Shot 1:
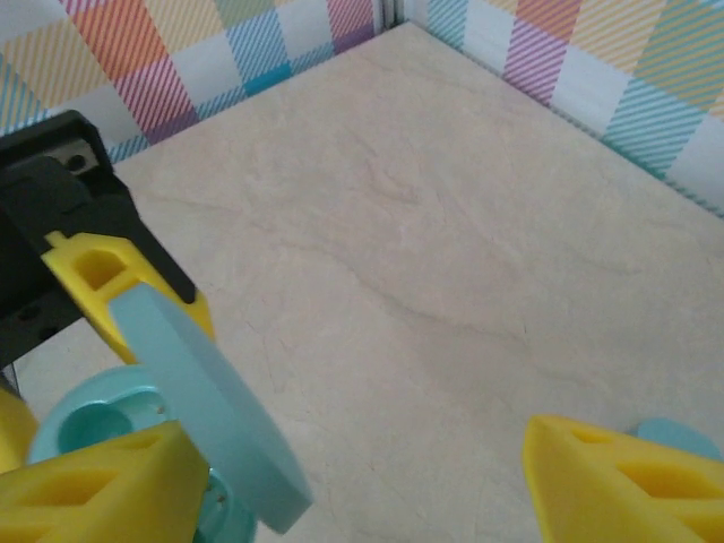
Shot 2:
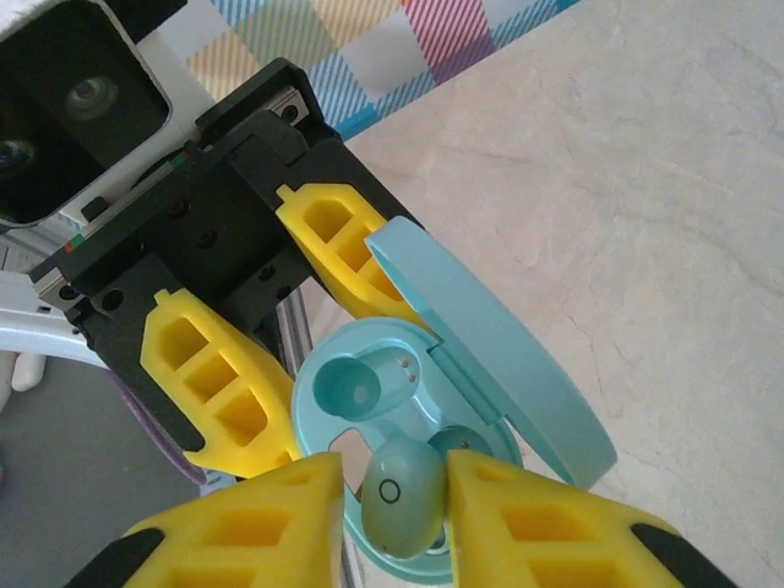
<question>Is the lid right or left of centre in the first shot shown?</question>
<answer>left</answer>
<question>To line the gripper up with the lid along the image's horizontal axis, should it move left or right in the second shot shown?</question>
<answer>right</answer>
